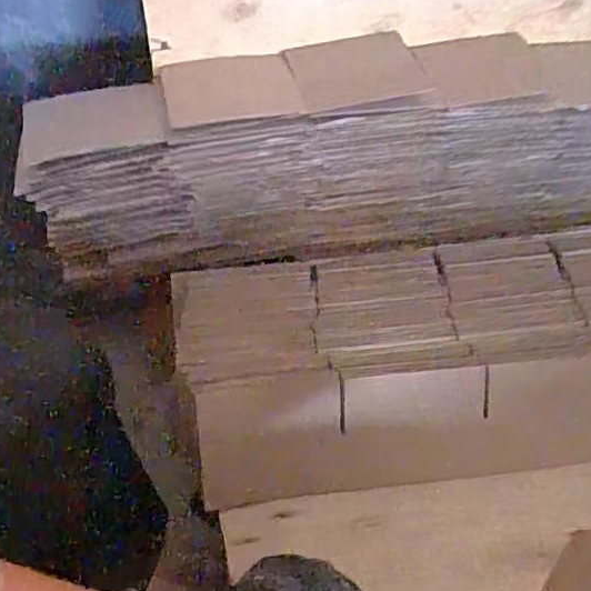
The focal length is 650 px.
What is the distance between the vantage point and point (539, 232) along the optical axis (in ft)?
2.35

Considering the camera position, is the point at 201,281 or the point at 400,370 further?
the point at 201,281

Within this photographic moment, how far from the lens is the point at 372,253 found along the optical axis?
0.69 m

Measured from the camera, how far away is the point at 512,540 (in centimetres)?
56.7

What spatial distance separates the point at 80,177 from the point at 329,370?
28.0 centimetres

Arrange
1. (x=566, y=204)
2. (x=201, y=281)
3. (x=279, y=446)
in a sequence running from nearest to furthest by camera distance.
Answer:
1. (x=279, y=446)
2. (x=201, y=281)
3. (x=566, y=204)

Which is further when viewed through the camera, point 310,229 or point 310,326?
point 310,229

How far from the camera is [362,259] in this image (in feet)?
2.23

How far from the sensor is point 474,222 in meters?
0.71

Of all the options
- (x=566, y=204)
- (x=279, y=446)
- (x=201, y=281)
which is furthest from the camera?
(x=566, y=204)

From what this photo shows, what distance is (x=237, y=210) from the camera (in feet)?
2.10

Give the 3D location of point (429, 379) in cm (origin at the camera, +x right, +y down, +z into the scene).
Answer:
(11.7, 7.4, 57.6)

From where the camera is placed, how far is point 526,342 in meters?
0.60

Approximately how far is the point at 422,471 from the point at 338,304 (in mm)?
173

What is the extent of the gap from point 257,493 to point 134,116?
38.7cm

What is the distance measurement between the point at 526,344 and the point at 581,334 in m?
0.05

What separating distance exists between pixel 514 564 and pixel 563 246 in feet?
1.08

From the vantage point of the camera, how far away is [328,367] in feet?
1.87

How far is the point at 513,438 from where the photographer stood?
23.69 inches

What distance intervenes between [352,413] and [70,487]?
0.27 metres

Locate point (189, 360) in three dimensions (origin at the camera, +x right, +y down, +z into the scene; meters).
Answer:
(-0.096, 0.059, 0.574)

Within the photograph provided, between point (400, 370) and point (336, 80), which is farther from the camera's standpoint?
point (336, 80)

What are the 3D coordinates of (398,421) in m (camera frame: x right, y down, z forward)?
(0.091, 0.113, 0.582)
